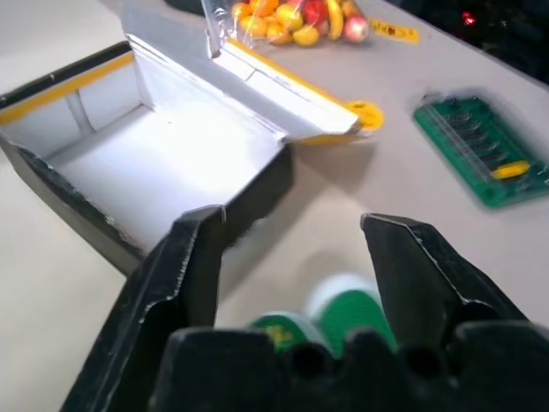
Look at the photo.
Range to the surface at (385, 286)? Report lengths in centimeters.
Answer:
Somewhere near 9.0 centimeters.
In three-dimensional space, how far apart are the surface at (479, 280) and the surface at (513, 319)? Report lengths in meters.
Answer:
Straight line: 0.009 meters.
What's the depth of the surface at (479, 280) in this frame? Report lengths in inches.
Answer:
About 2.6 inches from the camera.
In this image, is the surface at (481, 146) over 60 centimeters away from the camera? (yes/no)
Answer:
No
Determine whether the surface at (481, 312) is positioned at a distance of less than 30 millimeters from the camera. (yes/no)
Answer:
No
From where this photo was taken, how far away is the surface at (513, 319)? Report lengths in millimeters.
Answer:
The camera is 63 millimeters from the surface at (513, 319).
